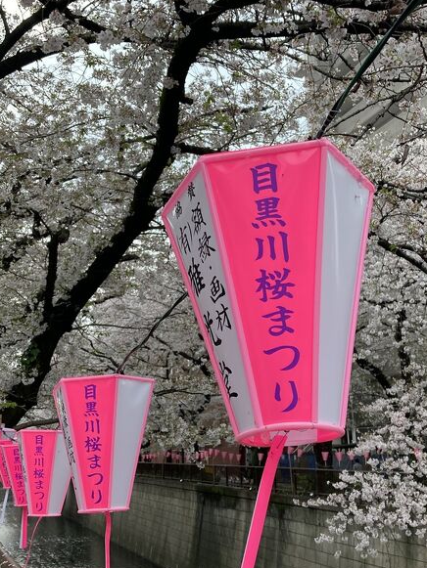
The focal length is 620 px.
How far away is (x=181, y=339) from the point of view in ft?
52.4

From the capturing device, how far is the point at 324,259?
2027mm

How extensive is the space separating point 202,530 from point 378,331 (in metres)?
9.76

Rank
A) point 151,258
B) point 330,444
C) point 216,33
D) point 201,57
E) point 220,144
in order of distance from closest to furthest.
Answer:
point 216,33
point 201,57
point 220,144
point 151,258
point 330,444

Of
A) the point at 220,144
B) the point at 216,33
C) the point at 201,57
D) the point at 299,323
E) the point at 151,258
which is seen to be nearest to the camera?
the point at 299,323

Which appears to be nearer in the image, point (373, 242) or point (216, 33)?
point (216, 33)

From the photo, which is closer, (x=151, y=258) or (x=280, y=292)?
(x=280, y=292)

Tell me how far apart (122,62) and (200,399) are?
38.5 feet

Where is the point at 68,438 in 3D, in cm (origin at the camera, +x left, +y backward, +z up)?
(138, -595, -147)

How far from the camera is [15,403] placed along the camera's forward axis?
1014 cm

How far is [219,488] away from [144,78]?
585 inches

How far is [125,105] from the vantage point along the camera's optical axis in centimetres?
744

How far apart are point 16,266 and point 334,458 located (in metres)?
11.1

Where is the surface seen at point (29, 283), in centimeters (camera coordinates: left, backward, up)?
(367, -1257, 2)

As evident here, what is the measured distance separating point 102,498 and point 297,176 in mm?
4420

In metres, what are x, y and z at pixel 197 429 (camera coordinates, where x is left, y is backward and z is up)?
(0.42, -16.13, -3.78)

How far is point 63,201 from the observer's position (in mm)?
9198

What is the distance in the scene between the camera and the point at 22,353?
10573mm

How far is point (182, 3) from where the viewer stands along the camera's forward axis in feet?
16.4

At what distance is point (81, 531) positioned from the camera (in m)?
32.4

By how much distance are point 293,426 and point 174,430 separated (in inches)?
574

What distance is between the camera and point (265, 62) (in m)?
7.63
